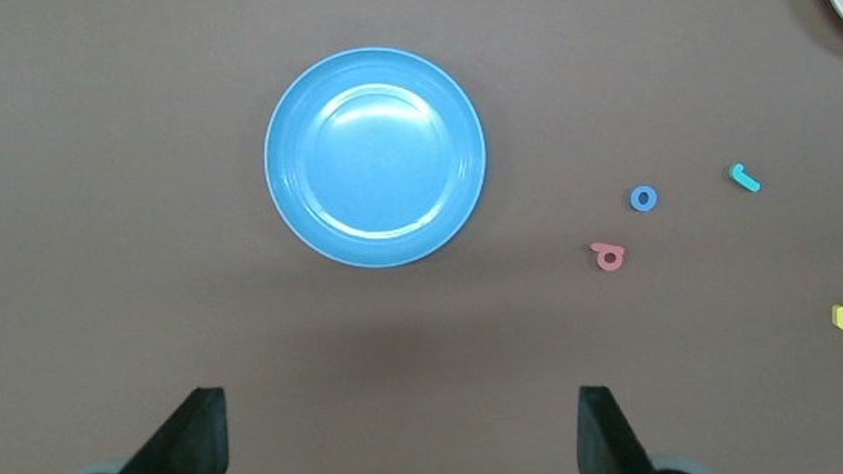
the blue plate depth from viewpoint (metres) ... 0.552
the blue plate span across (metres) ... 0.197
